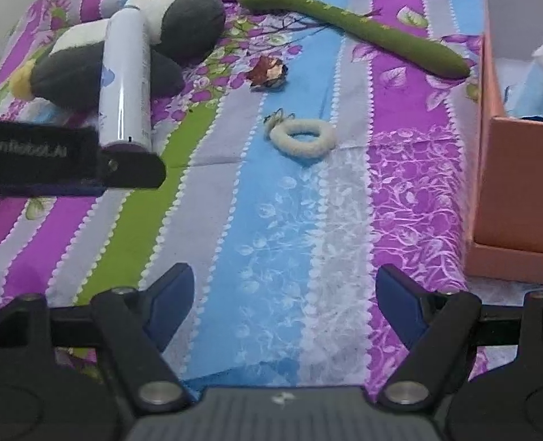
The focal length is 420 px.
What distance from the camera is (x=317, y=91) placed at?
44.1cm

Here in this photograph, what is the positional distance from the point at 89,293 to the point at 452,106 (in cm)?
35.5

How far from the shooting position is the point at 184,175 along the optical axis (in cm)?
39.3

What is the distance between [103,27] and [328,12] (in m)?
0.312

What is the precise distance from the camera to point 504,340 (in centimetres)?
9.1

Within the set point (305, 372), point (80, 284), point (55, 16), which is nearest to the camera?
point (305, 372)

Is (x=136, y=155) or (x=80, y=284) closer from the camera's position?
(x=136, y=155)

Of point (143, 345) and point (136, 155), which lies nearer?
point (143, 345)

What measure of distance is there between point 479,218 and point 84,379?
0.218 meters

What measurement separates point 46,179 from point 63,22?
916 mm

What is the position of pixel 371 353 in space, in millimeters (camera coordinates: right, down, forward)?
(58, 79, 235)

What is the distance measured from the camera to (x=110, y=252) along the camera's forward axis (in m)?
0.335

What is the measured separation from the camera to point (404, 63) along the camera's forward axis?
44.2 cm

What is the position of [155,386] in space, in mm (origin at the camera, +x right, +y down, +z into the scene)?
(-20, 29, 66)

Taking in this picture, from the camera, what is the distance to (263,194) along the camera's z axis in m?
0.351

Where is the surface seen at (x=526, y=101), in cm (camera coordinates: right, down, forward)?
(18.5, -8.2, 25.5)

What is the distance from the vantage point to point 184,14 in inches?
19.77

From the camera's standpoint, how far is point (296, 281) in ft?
0.929

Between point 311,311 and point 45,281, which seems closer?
point 311,311

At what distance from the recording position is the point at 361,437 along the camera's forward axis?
0.054 metres

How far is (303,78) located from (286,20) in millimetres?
165

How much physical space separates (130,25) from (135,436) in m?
0.508

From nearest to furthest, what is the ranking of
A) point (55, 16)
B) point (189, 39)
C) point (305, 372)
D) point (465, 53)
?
point (305, 372)
point (465, 53)
point (189, 39)
point (55, 16)
